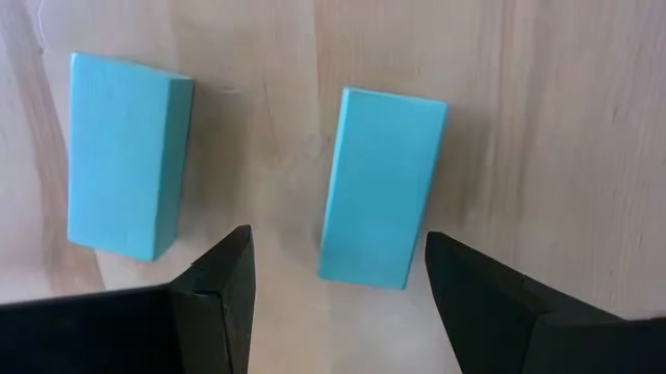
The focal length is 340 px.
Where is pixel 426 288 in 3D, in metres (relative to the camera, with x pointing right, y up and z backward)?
(0.034, -0.037, -0.125)

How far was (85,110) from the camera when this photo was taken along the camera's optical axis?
0.093 metres

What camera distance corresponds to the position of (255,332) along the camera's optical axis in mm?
134

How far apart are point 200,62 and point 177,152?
0.029 meters

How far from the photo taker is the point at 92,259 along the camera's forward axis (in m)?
0.127

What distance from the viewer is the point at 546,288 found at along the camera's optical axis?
0.066 meters

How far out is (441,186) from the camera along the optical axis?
0.114 metres

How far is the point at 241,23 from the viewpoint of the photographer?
0.332 ft

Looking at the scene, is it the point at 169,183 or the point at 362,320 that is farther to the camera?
the point at 362,320

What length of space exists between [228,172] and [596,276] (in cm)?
13.6

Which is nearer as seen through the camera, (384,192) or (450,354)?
(384,192)

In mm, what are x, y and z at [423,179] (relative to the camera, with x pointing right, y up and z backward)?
(24, 3, -93)

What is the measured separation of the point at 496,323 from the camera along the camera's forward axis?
0.068 metres

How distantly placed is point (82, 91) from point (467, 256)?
11.1cm

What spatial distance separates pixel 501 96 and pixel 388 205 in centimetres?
5.0

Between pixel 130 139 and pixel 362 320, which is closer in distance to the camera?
pixel 130 139

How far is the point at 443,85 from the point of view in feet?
0.342

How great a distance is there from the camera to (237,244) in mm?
87

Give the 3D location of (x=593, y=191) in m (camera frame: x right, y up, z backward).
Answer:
(0.087, -0.001, -0.112)

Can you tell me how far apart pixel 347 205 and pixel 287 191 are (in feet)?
0.092

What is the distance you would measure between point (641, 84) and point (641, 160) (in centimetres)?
2.4
